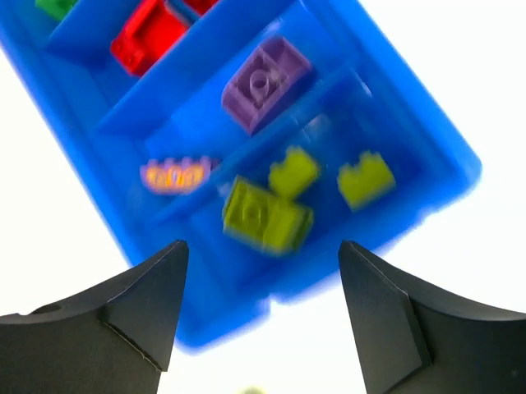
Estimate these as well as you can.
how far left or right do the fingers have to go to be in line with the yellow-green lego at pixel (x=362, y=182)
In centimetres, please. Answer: right 6.4
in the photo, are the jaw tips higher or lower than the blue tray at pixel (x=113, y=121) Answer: lower
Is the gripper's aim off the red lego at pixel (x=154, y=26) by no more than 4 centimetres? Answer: no
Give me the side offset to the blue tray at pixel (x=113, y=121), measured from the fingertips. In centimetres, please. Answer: left 11.2
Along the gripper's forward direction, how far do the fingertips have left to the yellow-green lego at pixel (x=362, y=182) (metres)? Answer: 0.063
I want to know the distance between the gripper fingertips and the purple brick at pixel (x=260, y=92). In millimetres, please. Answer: 113
